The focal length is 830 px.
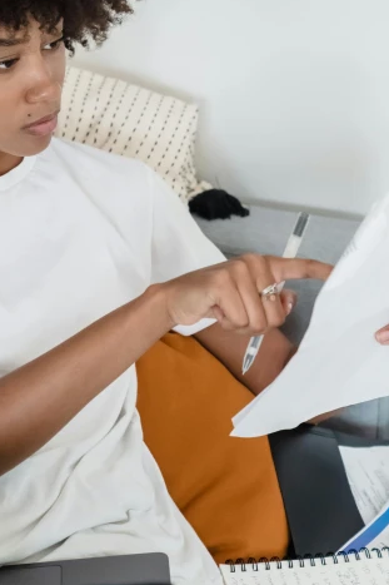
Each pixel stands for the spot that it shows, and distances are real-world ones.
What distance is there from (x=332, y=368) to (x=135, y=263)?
36 centimetres

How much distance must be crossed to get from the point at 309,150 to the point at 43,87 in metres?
0.69

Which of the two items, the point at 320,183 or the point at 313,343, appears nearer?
the point at 313,343

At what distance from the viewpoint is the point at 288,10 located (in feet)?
4.61

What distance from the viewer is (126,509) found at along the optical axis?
99cm

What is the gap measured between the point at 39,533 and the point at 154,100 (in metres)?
0.83

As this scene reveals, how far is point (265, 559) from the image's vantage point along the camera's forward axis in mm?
1124

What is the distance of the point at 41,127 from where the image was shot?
0.99 metres

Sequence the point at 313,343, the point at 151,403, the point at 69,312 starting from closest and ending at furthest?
1. the point at 313,343
2. the point at 69,312
3. the point at 151,403

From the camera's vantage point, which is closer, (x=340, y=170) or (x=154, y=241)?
(x=154, y=241)

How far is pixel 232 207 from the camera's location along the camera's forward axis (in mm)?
1477

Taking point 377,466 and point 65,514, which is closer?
point 65,514

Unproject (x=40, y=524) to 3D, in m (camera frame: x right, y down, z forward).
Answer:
(-0.17, 0.26, 0.93)

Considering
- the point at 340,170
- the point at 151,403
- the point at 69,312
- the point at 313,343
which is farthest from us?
the point at 340,170

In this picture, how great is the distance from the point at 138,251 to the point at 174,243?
0.18 ft

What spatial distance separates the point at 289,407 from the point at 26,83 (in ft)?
1.55

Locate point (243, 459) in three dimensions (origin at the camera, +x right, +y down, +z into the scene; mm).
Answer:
(71, 242, 1241)

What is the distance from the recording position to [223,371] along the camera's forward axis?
131 centimetres

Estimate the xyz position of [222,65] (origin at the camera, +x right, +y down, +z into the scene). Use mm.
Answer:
(51, -417, 1502)

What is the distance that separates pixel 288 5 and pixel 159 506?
0.86 m

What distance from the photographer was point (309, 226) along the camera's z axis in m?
1.47

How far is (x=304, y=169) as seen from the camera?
1.55 meters

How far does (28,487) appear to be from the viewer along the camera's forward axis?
3.15 ft
